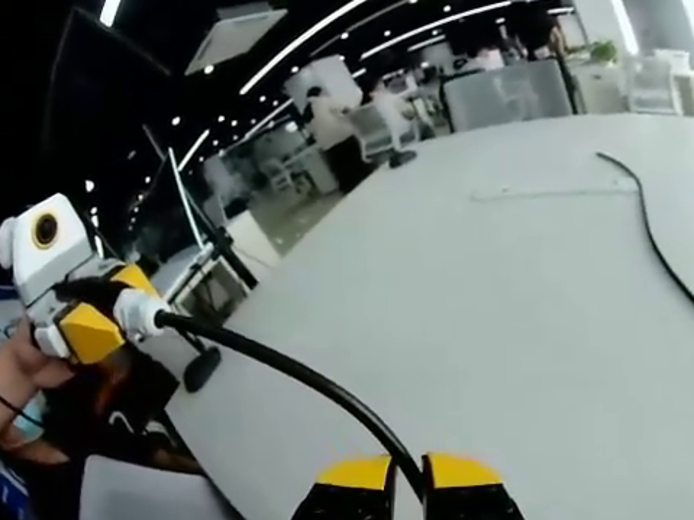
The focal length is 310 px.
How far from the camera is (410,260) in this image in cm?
45.2

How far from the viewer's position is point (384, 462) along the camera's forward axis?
0.084 m

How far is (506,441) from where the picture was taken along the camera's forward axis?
0.571 feet

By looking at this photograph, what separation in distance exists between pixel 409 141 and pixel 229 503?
3.095 metres

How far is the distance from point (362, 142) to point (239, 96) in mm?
3598

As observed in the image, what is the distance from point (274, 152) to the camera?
17.880 feet

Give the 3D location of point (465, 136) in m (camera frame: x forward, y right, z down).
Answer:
(0.940, 0.385, -0.437)

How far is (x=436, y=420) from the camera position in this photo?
8.73 inches

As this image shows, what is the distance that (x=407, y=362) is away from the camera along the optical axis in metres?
0.294

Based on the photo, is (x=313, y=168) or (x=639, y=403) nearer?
(x=639, y=403)

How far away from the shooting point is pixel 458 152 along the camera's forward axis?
2.671 ft

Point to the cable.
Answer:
(296, 374)

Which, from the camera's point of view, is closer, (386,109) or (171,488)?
(171,488)

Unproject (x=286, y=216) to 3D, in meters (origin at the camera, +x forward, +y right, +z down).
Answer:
(4.557, -0.924, -0.666)

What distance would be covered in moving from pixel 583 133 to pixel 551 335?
66.2cm

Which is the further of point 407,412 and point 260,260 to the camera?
point 260,260

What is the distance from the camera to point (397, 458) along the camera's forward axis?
90 millimetres

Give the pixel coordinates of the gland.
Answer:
[139, 315]

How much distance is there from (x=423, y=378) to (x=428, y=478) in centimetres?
20.5
